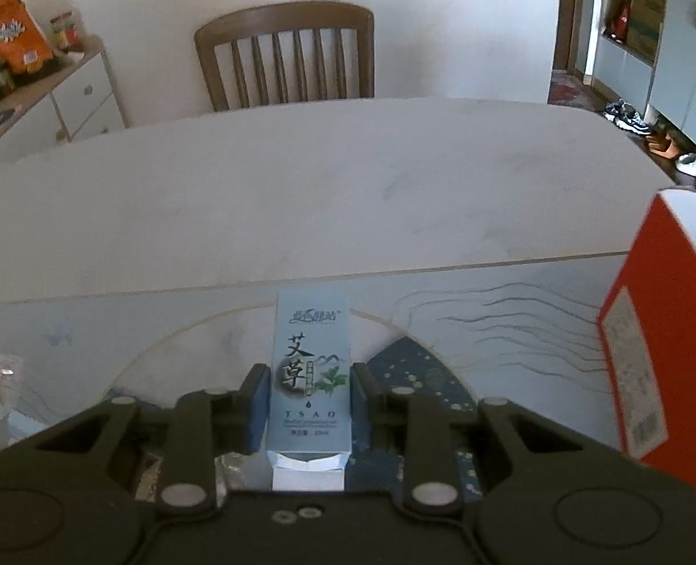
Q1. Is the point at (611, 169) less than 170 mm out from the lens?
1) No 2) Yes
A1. 1) No

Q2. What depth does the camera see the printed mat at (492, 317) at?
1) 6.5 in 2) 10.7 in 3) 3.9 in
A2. 2) 10.7 in

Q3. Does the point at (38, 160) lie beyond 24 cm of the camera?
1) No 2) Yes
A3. 2) Yes

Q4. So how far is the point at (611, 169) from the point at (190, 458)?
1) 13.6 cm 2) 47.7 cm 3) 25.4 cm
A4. 2) 47.7 cm

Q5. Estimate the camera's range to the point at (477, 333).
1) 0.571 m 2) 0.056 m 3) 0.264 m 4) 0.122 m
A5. 3) 0.264 m

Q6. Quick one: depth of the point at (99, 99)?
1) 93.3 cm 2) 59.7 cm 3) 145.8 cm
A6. 1) 93.3 cm

